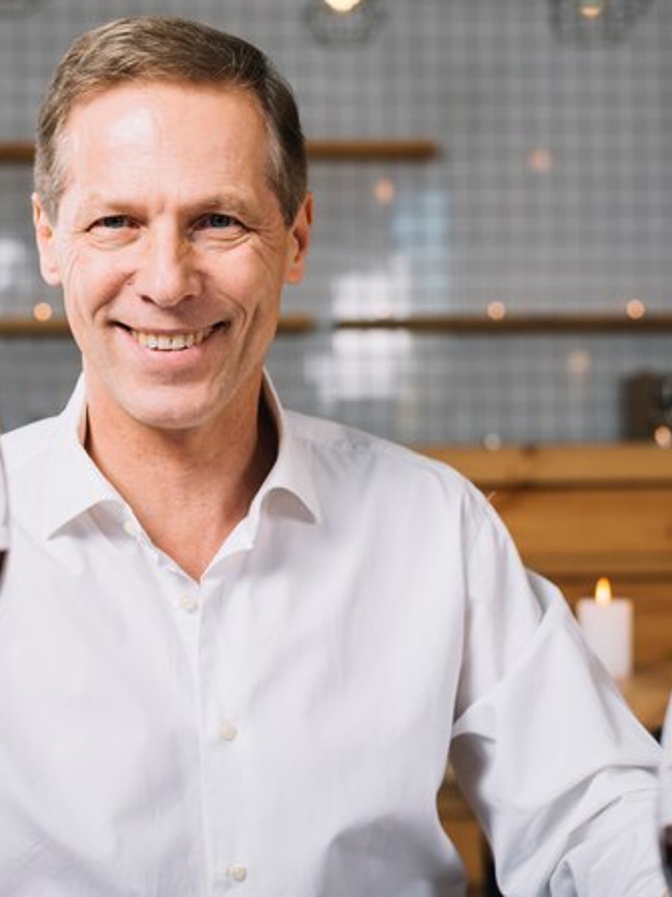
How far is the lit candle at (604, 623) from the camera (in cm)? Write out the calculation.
Opposite edges: (578, 601), (630, 676)
Real span ≈ 11.9 cm
Span in the image = √((630 - 578)² + (676 - 601)²) = 91 px
Focal length ≈ 1520 px
Distance = focal length · real span / span in the image = 1520 · 11.9 / 91 = 198.8 cm
